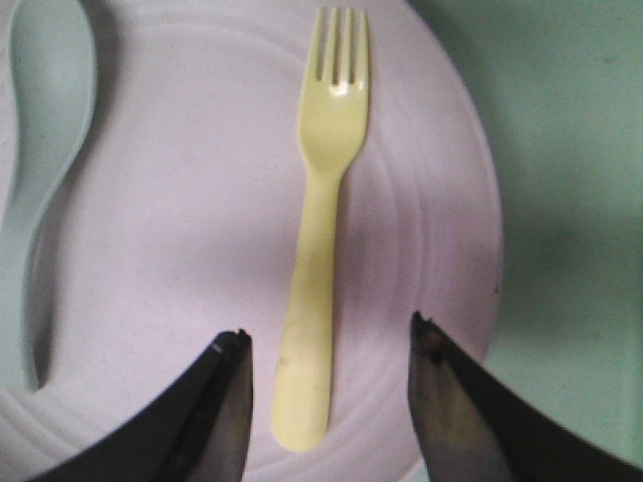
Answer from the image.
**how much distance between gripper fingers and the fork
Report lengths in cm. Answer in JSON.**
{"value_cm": 9.9}

